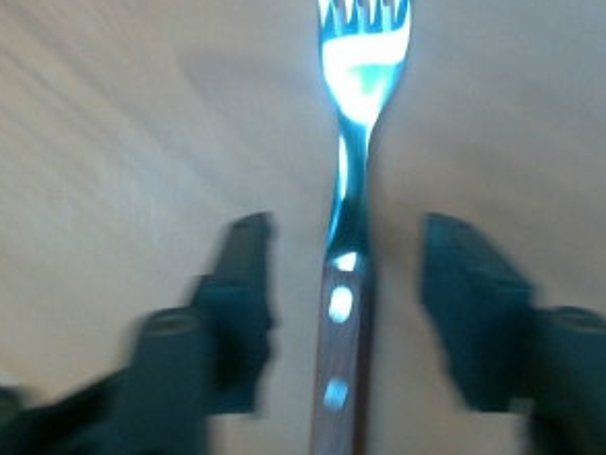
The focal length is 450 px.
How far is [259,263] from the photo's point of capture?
83mm

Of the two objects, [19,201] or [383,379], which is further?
[19,201]

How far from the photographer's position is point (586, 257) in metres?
0.117

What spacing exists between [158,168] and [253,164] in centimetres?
3.2

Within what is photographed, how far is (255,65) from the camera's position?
0.430 feet

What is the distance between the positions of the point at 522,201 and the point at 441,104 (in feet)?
0.111

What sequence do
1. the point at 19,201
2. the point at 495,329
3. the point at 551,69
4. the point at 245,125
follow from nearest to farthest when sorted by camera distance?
1. the point at 495,329
2. the point at 551,69
3. the point at 245,125
4. the point at 19,201

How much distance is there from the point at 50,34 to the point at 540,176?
0.513 feet

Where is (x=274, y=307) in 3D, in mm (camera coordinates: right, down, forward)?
(-9, 25, 141)

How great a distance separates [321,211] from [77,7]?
10.2cm

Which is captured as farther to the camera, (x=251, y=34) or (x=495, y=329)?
(x=251, y=34)

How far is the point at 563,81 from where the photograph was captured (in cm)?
11.2

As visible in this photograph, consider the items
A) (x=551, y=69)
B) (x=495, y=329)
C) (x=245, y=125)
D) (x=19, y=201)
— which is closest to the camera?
(x=495, y=329)

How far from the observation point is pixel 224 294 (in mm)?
73

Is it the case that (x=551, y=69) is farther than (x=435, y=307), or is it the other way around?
(x=551, y=69)

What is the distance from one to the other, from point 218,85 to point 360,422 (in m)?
0.111

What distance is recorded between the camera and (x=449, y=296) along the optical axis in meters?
0.083

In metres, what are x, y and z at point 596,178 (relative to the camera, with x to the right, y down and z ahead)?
(0.075, -0.012, 0.114)

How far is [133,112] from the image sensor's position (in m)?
0.143

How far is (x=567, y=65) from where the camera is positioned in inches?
4.38

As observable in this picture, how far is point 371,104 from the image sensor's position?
0.124 meters

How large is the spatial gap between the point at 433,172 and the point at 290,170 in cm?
4.1

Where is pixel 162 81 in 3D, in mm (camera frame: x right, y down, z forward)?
(-44, -45, 139)
